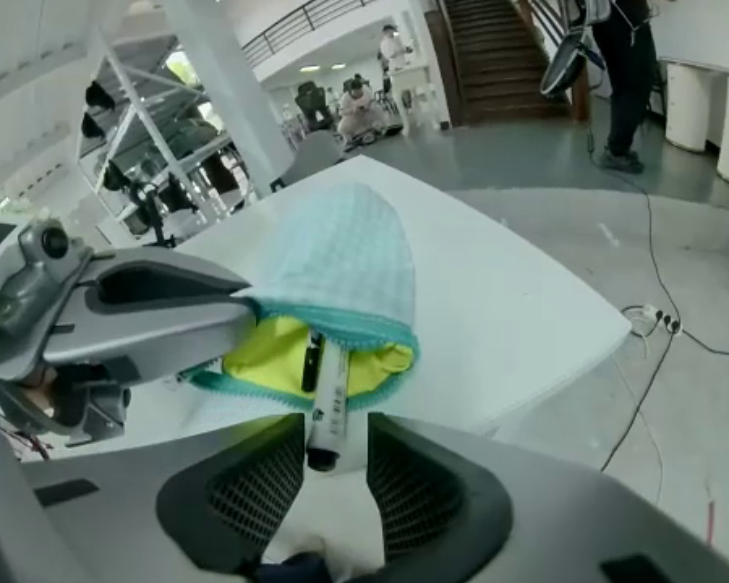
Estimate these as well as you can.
The surface at 305,175 appears at a camera distance of 1.4 meters.
In camera coordinates, the surface at 234,138 has a depth of 1.3 meters.
The distance from the surface at 321,146 to the surface at 302,402 is 1.6 meters.
Of the surface at 507,361 and the surface at 423,311, the more distant from the viewpoint is the surface at 423,311.
Looking at the surface at 524,97 and the surface at 321,146, the one further back is the surface at 524,97.
The Euclidean distance from the surface at 507,361 to the surface at 305,175 measures 1.6 meters.
